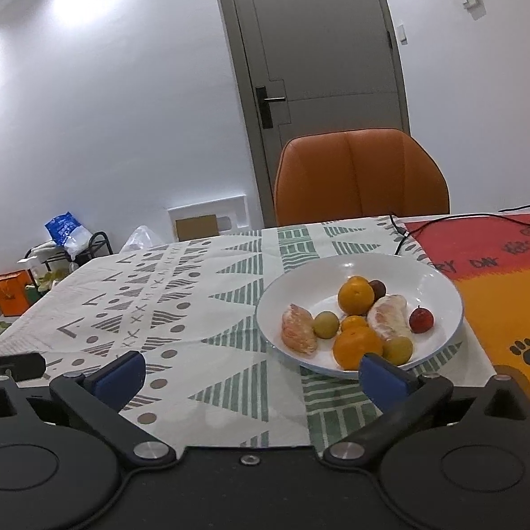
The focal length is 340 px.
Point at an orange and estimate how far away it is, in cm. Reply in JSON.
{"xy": [351, 345], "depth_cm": 25.6}
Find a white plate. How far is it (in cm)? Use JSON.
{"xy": [311, 286], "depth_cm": 38.0}
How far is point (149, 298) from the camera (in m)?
0.46
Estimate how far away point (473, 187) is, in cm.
103.8
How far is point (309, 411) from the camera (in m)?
0.25
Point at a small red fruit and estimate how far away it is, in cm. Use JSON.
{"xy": [420, 319], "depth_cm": 28.4}
